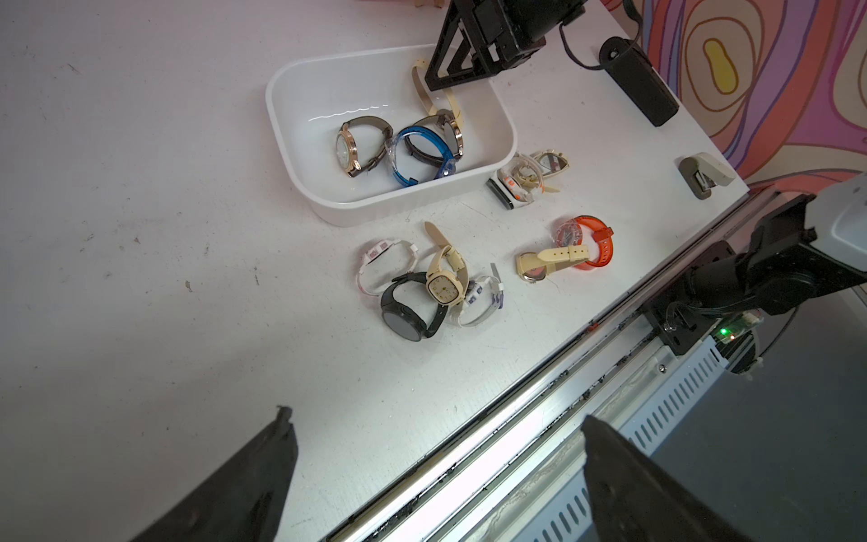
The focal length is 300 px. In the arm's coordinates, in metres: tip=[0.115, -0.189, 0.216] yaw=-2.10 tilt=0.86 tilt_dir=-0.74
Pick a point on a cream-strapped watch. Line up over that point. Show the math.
Cream-strapped watch: pixel (537, 266)
Where the gripper would land: (382, 405)
Gap right in the picture ≈ 0.160 m
Gap up in the picture ≈ 0.133 m
Picture right, in the arm's axes = (cos(yaw), sin(yaw)) = (cos(-2.10), sin(-2.10)) = (-0.505, -0.863)
Picture up, in the arm's axes = (-sin(yaw), cos(yaw)) = (0.863, -0.505)
Move = gap right · picture right + gap up · picture up = 0.160 · (-0.505, -0.863) + 0.133 · (0.863, -0.505) = (0.034, -0.205) m
Target = tip + move = (0.115, -0.189) + (0.034, -0.205) = (0.149, -0.394) m
Length of the move = √(0.034² + (-0.205)²) = 0.208 m
Lined up before moving (within 0.02 m)? 0.208 ≥ 0.02, so no
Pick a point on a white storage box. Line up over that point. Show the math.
White storage box: pixel (326, 91)
Where the gripper would land: (382, 405)
Gap right in the picture ≈ -0.082 m
Gap up in the picture ≈ 0.303 m
Picture right, in the arm's axes = (cos(yaw), sin(yaw)) = (cos(-2.10), sin(-2.10)) = (-0.505, -0.863)
Picture up, in the arm's axes = (-sin(yaw), cos(yaw)) = (0.863, -0.505)
Move = gap right · picture right + gap up · picture up = -0.082 · (-0.505, -0.863) + 0.303 · (0.863, -0.505) = (0.303, -0.082) m
Target = tip + move = (0.115, -0.189) + (0.303, -0.082) = (0.418, -0.271) m
Length of the move = √(0.303² + (-0.082)²) = 0.314 m
Lined up before moving (within 0.02 m)? 0.314 ≥ 0.02, so no
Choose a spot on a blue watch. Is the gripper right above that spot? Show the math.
Blue watch: pixel (413, 130)
Where the gripper would land: (382, 405)
Gap right in the picture ≈ 0.017 m
Gap up in the picture ≈ 0.278 m
Picture right, in the arm's axes = (cos(yaw), sin(yaw)) = (cos(-2.10), sin(-2.10)) = (-0.505, -0.863)
Picture up, in the arm's axes = (-sin(yaw), cos(yaw)) = (0.863, -0.505)
Move = gap right · picture right + gap up · picture up = 0.017 · (-0.505, -0.863) + 0.278 · (0.863, -0.505) = (0.231, -0.155) m
Target = tip + move = (0.115, -0.189) + (0.231, -0.155) = (0.346, -0.344) m
Length of the move = √(0.231² + (-0.155)²) = 0.278 m
Lined up (within 0.02 m)? 0.278 ≥ 0.02, so no
